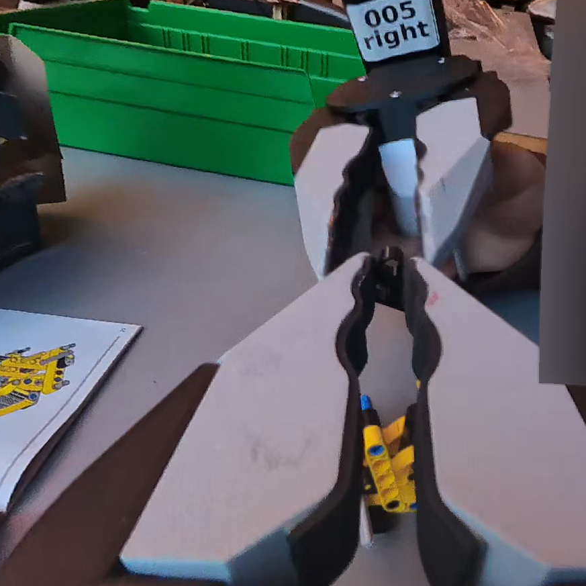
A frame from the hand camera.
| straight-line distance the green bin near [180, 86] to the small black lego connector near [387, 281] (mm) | 384 |
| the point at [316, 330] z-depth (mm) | 104 |
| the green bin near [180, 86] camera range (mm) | 470 |
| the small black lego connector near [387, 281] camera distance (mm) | 141 |
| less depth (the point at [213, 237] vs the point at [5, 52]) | point at [5, 52] |
